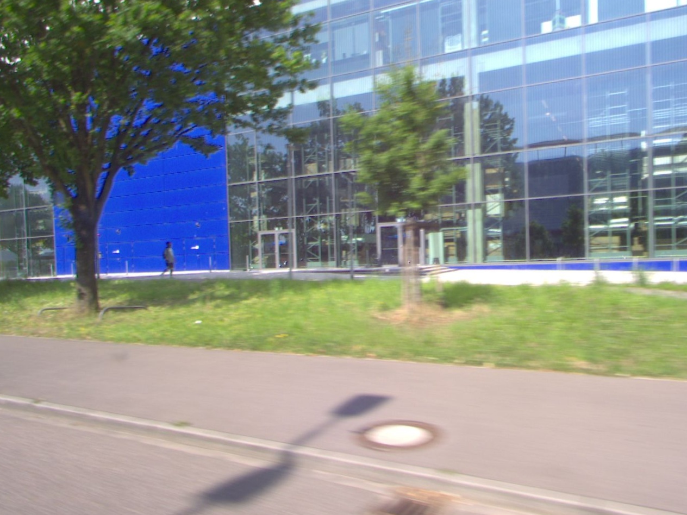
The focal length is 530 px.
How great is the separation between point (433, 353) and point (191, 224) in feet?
100

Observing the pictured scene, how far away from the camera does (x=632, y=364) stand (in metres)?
6.35

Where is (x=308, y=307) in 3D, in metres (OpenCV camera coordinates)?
(-0.74, 1.06, 11.80)

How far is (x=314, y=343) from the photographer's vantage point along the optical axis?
859cm

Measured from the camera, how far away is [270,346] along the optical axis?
345 inches

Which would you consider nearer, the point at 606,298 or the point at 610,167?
the point at 606,298

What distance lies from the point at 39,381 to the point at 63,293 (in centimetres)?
1370

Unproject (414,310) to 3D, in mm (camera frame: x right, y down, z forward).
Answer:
(1378, 980, 10135)

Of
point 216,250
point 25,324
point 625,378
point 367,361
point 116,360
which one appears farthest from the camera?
point 216,250

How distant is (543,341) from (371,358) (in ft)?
8.37

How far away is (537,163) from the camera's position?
24.8 meters

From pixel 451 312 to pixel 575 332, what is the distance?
317 centimetres

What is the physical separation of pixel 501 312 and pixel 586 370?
4.40 m

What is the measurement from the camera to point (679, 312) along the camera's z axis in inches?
358

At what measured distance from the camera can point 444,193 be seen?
993 centimetres

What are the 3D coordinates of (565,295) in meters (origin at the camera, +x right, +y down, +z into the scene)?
(4.74, 0.77, 11.02)

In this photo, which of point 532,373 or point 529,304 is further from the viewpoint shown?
point 529,304

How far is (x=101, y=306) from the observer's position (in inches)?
632

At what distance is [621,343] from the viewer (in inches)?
291

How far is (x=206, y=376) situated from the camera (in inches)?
279

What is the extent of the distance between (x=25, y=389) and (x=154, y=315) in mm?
7106

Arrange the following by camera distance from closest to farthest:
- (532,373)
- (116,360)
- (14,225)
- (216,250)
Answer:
(532,373), (116,360), (216,250), (14,225)
